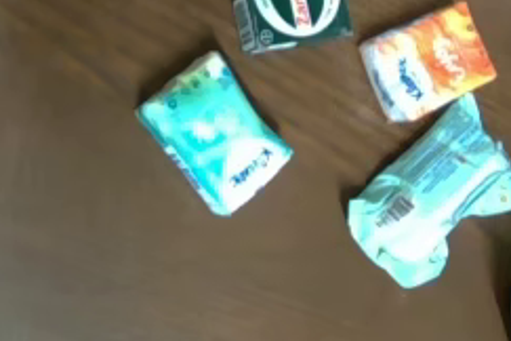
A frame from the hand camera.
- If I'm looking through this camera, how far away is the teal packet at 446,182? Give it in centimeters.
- 40.1 cm.
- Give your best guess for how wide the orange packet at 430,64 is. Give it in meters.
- 0.052 m.
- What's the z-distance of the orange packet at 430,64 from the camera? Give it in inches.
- 16.3 in.
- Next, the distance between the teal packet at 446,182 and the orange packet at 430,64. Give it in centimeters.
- 7.2 cm.
